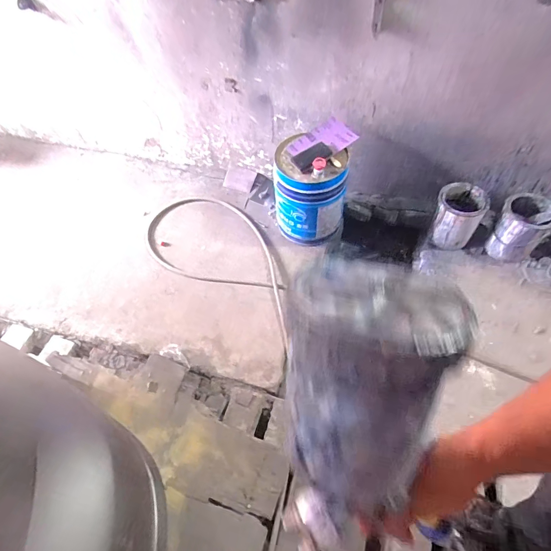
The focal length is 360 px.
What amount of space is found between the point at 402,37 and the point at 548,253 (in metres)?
0.932

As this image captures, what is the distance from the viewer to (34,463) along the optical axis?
413mm

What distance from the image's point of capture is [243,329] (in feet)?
4.267

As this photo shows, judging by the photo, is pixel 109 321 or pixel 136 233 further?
pixel 136 233

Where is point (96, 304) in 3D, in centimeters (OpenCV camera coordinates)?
(-71.4, 11.5, 142.4)

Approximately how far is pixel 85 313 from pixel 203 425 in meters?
0.678

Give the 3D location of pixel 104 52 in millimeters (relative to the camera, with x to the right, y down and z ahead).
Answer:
(-695, -908, 1456)

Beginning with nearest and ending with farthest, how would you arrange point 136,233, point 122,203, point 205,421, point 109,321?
point 205,421
point 109,321
point 136,233
point 122,203

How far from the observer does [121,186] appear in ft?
5.970

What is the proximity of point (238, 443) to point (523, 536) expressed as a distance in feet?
2.336

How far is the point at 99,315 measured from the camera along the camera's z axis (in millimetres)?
1394

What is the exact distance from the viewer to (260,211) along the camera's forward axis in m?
1.640

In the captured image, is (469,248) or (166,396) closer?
(166,396)

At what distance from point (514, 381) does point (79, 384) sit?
141.1 centimetres

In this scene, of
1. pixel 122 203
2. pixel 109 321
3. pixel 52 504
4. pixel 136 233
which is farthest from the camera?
pixel 122 203

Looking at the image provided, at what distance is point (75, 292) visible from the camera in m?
1.478

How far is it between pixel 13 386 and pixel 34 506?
152mm

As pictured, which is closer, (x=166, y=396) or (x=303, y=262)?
(x=166, y=396)

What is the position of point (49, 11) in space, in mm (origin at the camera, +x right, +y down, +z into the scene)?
(-862, -1009, 1364)

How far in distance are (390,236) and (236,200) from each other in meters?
0.748

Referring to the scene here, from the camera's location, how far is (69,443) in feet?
1.490

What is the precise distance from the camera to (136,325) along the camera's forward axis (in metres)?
1.356

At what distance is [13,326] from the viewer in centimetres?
140.8
